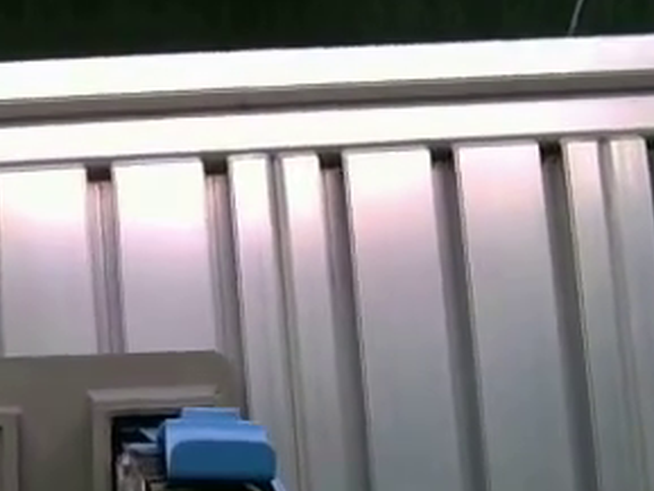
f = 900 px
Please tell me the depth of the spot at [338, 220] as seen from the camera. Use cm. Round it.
32
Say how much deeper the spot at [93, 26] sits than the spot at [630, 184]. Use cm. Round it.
80
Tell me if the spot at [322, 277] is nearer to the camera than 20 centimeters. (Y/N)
N
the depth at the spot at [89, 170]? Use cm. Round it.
30
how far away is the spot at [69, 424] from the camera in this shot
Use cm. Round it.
27
